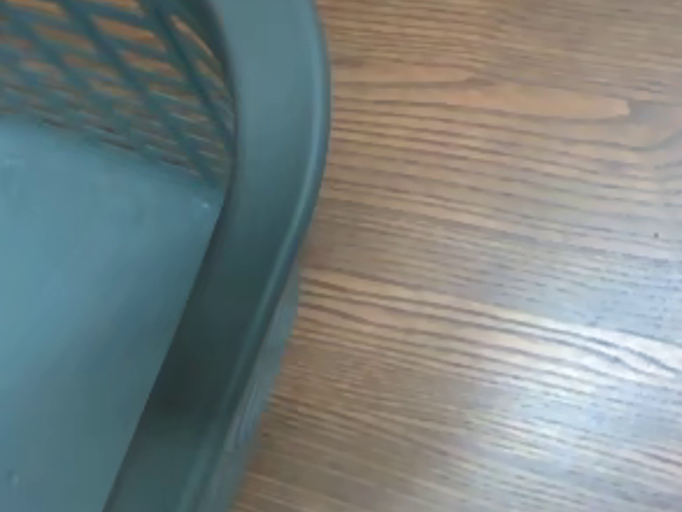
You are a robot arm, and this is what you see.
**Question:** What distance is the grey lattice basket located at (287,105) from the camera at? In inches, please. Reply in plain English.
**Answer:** The z-distance from the camera to the grey lattice basket located at (287,105) is 5.5 in.

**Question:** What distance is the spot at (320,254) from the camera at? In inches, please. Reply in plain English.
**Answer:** The z-distance from the camera to the spot at (320,254) is 16.5 in.

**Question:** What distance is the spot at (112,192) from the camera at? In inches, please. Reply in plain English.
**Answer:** The z-distance from the camera to the spot at (112,192) is 16.7 in.

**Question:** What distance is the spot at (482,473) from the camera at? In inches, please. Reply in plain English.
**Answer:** The z-distance from the camera to the spot at (482,473) is 15.6 in.

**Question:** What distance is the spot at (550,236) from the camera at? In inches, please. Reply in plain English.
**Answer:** The z-distance from the camera to the spot at (550,236) is 16.0 in.

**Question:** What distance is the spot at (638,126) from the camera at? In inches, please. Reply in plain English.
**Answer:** The z-distance from the camera to the spot at (638,126) is 16.0 in.

